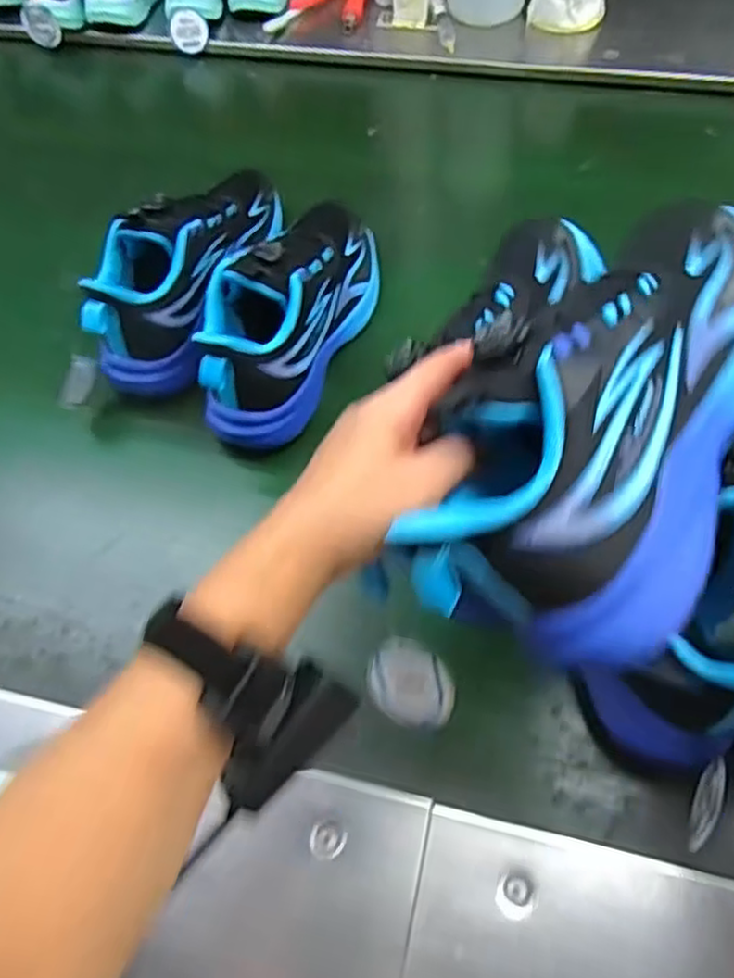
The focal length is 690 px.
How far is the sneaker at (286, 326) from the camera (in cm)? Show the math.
Edge pixels: (349, 210), (214, 434)
Physical size across the view ≈ 21.1 cm
Apparent size = √((349 − 214)² + (434 − 210)²) = 262 px
Depth = focal length × physical size / apparent size = 690 × 21.1 / 262 = 55.6 cm
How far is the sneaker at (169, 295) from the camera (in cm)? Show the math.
Edge pixels: (250, 170), (122, 393)
Physical size across the view ≈ 22.4 cm
Apparent size = √((250 − 122)² + (393 − 170)²) = 257 px
Depth = focal length × physical size / apparent size = 690 × 22.4 / 257 = 60.1 cm
